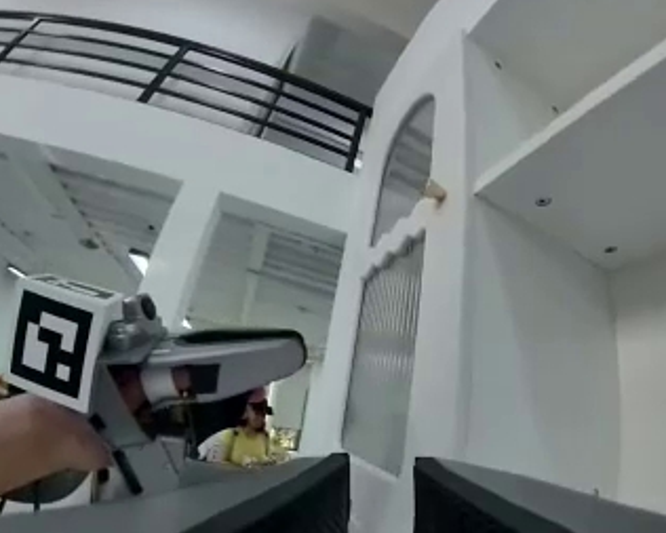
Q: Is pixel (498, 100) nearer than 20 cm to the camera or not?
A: No.
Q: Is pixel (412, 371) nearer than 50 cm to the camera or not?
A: Yes.
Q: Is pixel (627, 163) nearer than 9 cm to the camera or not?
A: No.
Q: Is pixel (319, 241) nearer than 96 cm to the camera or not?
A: No.
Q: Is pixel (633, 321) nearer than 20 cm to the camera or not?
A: No.
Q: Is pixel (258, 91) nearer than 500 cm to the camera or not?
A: Yes.
